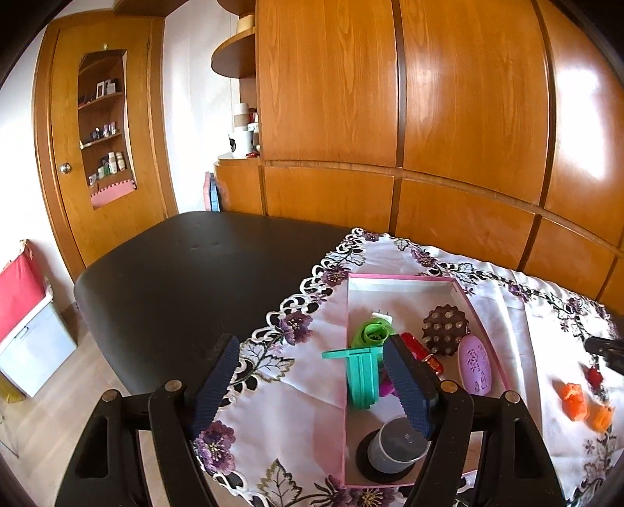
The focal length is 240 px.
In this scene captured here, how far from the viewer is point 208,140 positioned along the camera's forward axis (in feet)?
4.03

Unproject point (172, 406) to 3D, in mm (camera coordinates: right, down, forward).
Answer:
(-44, 43, 59)

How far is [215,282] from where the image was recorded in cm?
41.8

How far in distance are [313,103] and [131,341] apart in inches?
24.73

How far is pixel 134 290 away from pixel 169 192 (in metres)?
1.52

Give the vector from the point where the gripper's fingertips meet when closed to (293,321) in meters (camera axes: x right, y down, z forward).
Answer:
(-0.023, 0.033, 0.198)

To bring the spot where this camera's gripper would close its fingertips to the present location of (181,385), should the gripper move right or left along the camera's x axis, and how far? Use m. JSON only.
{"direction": "left", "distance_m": 0.045}

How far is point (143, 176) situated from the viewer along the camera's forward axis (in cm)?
133.1

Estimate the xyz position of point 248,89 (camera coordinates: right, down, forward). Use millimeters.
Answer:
(-321, -958, 954)

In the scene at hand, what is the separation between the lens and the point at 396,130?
1.452ft

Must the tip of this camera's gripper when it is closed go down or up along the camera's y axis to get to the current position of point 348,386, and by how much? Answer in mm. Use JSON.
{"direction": "down", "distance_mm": 73}

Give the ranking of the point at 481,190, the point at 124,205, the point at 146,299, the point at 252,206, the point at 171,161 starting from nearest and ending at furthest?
the point at 146,299 < the point at 481,190 < the point at 252,206 < the point at 124,205 < the point at 171,161

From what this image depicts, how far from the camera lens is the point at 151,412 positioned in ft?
0.18

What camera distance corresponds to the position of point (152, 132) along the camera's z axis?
1244 mm

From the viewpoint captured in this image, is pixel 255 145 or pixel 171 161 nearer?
pixel 255 145

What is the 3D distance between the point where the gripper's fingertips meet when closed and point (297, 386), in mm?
143

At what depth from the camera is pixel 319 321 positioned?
0.33m

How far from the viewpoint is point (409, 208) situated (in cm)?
52.7

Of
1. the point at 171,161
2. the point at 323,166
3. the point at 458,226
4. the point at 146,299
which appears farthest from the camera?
the point at 171,161

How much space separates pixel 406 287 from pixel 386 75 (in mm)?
458

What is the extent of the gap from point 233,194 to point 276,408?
72.2 centimetres

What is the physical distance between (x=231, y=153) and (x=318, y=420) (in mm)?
902

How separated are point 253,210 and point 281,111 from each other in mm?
326

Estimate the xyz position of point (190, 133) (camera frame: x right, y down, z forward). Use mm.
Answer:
(-791, -925, 1254)

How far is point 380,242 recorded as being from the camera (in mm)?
513

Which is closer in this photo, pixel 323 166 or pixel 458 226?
pixel 458 226

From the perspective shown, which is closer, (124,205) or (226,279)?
(226,279)
